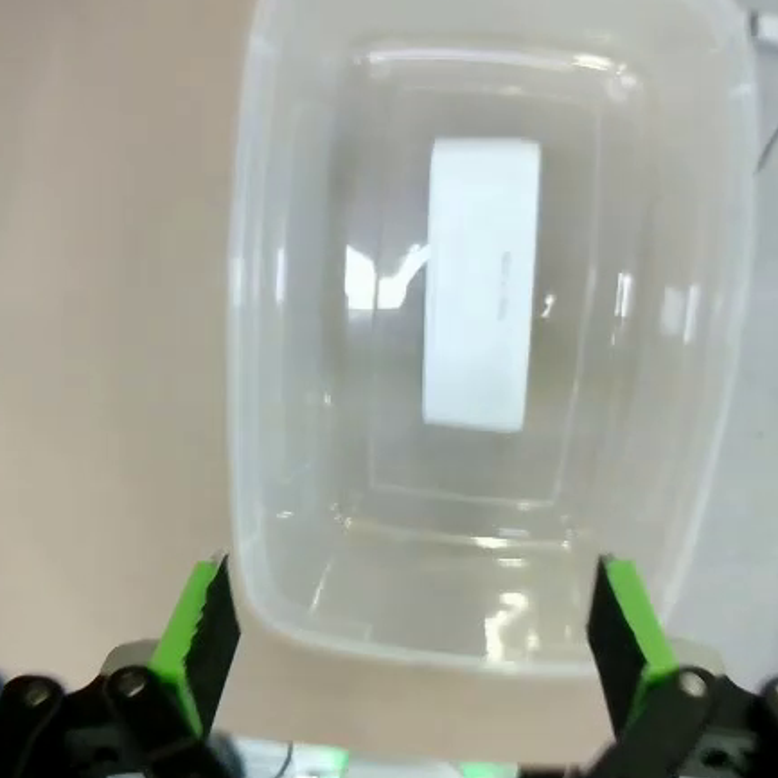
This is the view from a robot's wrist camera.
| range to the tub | 0.303 m |
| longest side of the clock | 0.132 m |
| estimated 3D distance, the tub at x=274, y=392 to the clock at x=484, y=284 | 0.108 m |
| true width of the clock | 0.047 m |
